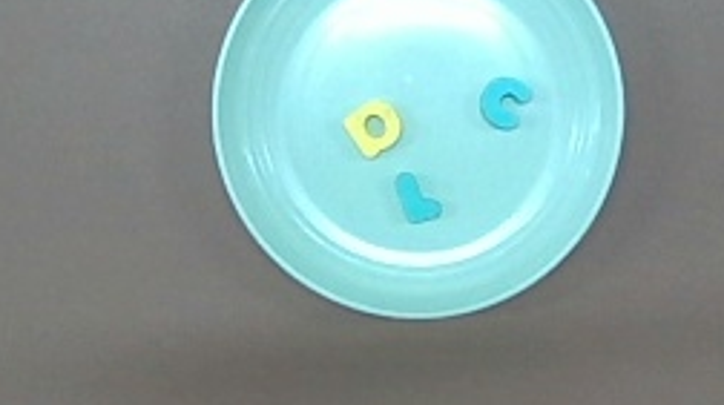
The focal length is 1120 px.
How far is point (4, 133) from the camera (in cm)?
56.3
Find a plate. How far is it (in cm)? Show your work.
Pixel: (420, 70)
Edges: (214, 112), (622, 112)
Size in the image = 622 - 214 = 408 px
Physical size ≈ 19.6 cm
Depth = focal length × physical size / size in the image = 1120 × 19.6 / 408 = 53.8 cm
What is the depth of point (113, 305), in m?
0.577
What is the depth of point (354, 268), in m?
0.559
